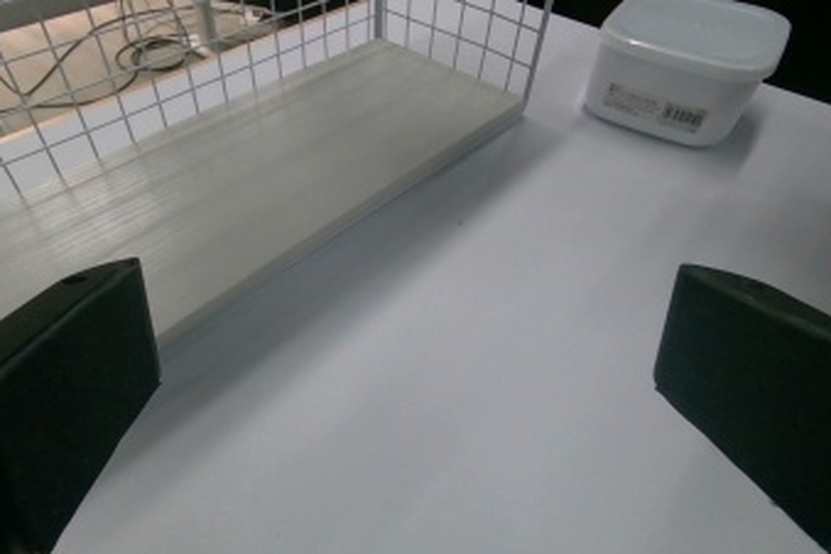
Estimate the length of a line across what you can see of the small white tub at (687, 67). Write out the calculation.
True size ~ 10.3 cm
Edges: (599, 45), (758, 85)
Size in the image = sqrt((758 - 599)**2 + (85 - 45)**2) = 164 px
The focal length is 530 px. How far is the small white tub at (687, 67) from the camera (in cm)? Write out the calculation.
Distance = focal length * true size / size in the image = 530 * 10.3 / 164 = 33.3 cm
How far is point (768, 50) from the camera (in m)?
0.349
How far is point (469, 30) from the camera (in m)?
0.518
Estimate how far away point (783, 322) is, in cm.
7.0
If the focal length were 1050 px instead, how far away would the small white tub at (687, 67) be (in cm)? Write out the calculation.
Distance = focal length * true size / size in the image = 1050 * 10.3 / 164 = 65.9 cm
